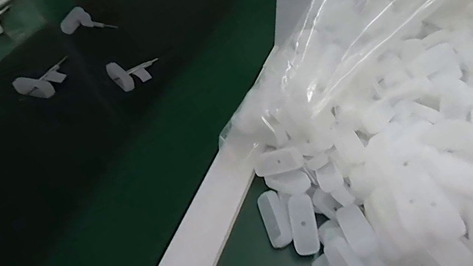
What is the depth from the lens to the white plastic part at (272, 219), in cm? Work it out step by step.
Edge pixels: (266, 191), (284, 247)
Physical size parallel to the image plane: about 4.7 cm
Size in the image = sqrt((284 - 266)^2 + (247 - 191)^2) = 59 px
Focal length: about 310 px
Depth = focal length * physical size / size in the image = 310 * 4.7 / 59 = 24.7 cm
